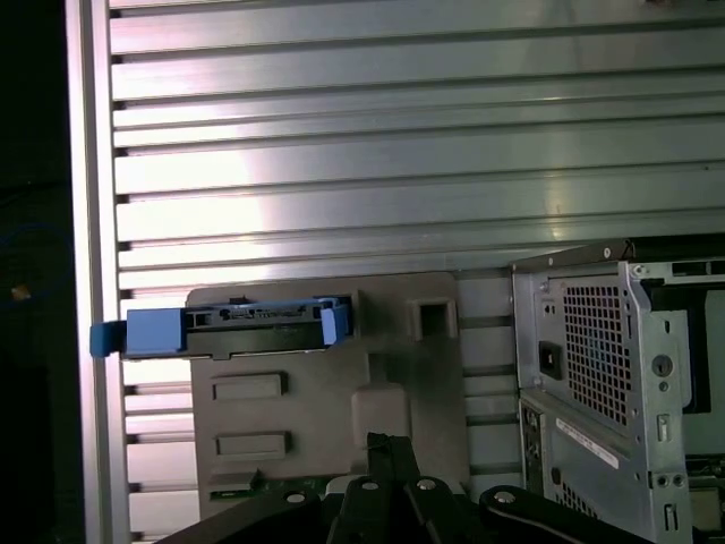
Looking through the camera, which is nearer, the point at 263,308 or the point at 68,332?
the point at 263,308

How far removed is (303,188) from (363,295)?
0.101 meters

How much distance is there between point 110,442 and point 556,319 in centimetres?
36.5

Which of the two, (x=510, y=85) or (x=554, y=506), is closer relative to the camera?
(x=554, y=506)

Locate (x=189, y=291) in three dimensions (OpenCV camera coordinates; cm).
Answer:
(-14.1, 1.2, 36.5)

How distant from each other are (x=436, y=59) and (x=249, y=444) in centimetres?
34.9

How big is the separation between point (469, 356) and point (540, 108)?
0.215m

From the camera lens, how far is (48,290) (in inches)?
46.94

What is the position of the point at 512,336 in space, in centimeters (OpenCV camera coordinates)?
(12.2, 4.8, 36.5)

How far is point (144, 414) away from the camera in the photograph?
0.367 metres

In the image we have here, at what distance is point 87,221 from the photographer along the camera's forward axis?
0.371 metres

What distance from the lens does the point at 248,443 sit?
0.349 metres

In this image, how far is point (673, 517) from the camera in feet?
0.623

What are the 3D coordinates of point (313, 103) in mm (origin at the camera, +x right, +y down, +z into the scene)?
(-42, -145, 374)

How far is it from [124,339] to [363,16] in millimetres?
319

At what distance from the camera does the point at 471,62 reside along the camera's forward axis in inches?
14.73

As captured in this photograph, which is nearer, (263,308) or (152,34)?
(263,308)

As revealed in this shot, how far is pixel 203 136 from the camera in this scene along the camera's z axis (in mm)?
375

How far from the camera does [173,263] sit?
0.371 m

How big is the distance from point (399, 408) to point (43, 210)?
134.0 cm

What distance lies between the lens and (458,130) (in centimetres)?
37.3

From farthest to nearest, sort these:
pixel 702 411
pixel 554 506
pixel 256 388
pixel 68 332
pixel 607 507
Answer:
pixel 68 332, pixel 256 388, pixel 607 507, pixel 702 411, pixel 554 506

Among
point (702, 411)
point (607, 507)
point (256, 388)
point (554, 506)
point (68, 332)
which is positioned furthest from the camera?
point (68, 332)
